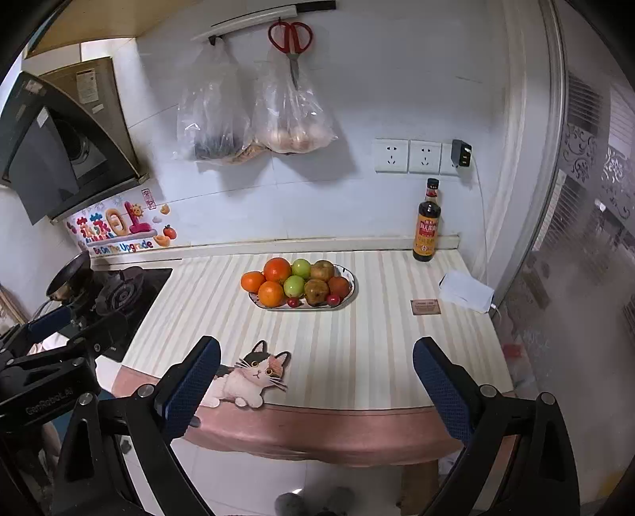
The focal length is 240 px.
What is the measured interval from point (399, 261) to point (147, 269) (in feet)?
3.004

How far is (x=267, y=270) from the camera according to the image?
2.033 feet

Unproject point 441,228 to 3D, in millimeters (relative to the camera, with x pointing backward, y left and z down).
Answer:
(-675, -383, -128)

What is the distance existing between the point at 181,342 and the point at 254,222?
40.8cm

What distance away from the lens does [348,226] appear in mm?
707

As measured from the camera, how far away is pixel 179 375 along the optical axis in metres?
0.079

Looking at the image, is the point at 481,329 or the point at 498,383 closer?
the point at 498,383

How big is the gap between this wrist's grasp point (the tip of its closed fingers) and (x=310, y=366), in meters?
0.389

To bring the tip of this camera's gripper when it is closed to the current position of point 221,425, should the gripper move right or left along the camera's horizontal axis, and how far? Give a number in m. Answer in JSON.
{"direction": "left", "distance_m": 0.188}

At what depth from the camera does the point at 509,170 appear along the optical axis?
40.9 cm

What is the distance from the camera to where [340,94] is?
45.3cm

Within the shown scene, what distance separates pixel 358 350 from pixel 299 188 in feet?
1.432

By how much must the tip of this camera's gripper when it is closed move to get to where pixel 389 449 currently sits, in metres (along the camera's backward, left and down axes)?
(-0.206, -0.129, 0.281)

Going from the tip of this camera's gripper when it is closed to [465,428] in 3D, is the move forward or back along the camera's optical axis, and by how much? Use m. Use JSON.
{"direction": "back", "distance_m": 0.070}

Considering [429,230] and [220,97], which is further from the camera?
[429,230]

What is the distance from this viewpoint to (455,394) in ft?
0.232

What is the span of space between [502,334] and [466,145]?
578mm

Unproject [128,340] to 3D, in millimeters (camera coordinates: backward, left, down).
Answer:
(-555, 563, 212)

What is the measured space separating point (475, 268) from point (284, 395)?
0.631 metres

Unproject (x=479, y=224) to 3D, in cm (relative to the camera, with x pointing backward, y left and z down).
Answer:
(-64.2, -51.5, -14.2)

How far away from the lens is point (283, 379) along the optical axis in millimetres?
465

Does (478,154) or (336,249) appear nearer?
(478,154)

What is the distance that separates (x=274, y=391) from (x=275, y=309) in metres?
0.207

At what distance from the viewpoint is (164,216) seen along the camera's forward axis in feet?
2.367

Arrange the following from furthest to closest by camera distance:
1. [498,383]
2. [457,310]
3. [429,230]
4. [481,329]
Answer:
[429,230], [457,310], [481,329], [498,383]

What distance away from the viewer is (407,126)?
0.487m

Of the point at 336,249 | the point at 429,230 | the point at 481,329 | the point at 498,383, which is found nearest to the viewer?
the point at 498,383
